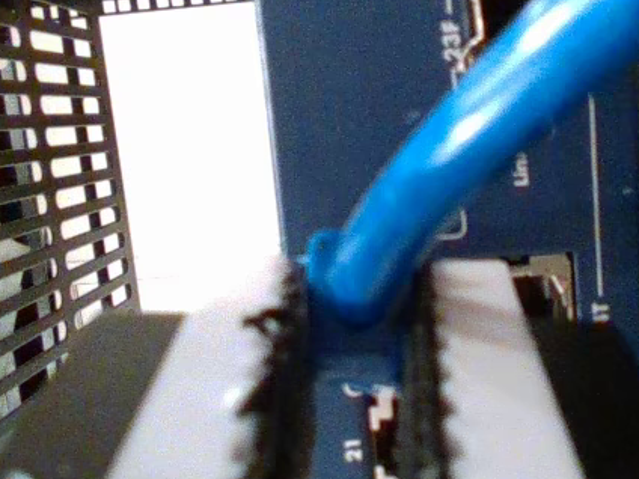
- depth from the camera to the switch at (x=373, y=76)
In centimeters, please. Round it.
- 11 cm
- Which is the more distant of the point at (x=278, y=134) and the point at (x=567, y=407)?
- the point at (x=278, y=134)
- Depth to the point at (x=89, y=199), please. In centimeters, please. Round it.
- 47 cm
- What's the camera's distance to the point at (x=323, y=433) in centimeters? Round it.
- 11 cm
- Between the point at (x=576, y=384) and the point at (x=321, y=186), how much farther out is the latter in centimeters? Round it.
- 3 cm
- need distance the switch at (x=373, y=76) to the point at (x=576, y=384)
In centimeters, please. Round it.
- 5 cm
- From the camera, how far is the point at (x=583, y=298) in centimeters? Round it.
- 11 cm
